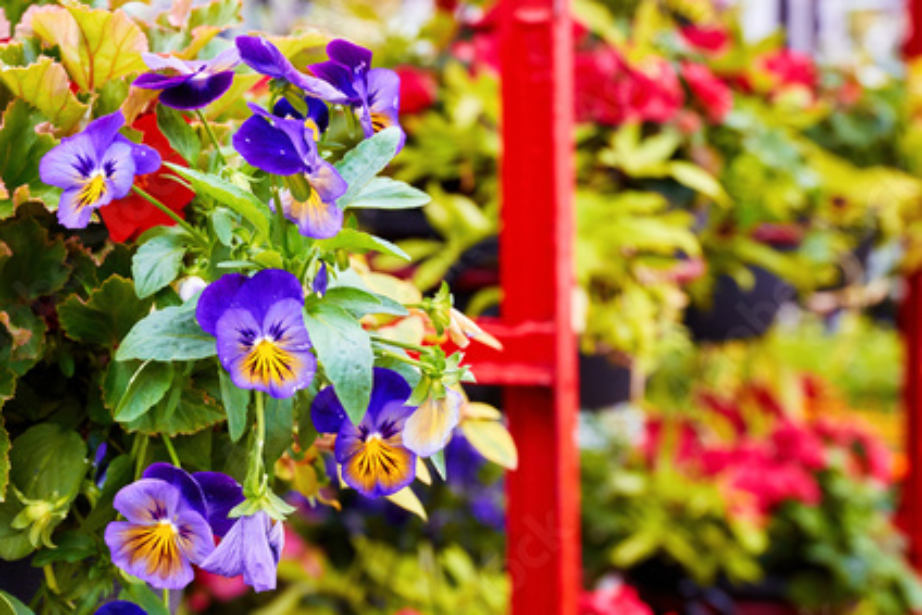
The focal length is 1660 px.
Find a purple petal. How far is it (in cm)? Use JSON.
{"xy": [246, 553], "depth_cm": 56.8}
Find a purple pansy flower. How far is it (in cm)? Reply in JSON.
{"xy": [296, 166], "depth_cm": 57.6}
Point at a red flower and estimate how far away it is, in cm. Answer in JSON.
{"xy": [155, 185], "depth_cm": 63.6}
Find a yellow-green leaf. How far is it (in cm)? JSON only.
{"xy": [42, 90], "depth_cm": 62.1}
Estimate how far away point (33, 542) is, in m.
0.602
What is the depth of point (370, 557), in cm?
140.3
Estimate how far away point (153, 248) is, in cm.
60.3
